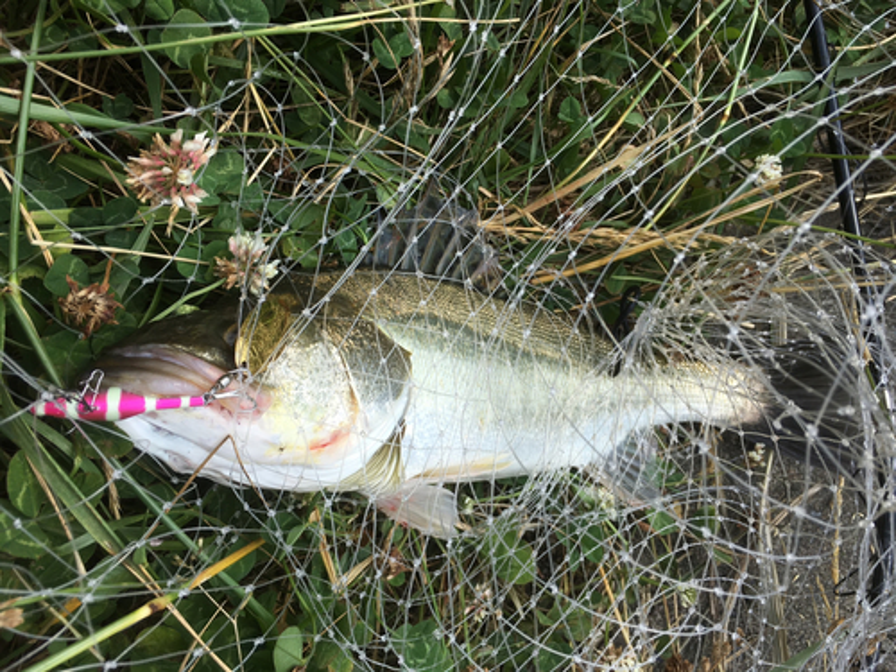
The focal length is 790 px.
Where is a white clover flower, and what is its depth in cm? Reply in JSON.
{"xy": [171, 172], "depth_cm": 27.6}
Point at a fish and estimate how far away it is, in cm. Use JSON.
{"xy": [413, 395], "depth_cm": 29.3}
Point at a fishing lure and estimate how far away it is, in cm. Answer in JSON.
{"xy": [122, 404], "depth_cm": 24.0}
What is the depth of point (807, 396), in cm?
32.3
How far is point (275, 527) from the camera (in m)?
0.311
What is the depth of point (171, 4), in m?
0.285
